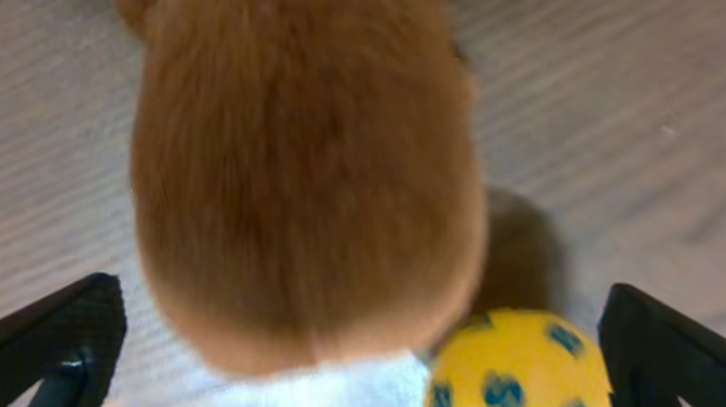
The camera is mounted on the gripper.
<question>What does the arm have to do, in the gripper's frame, to bring its fingertips to the brown teddy bear @ (x=271, y=288)? Answer in mm.</question>
<answer>Left: 13 mm, up: 14 mm, back: 7 mm</answer>
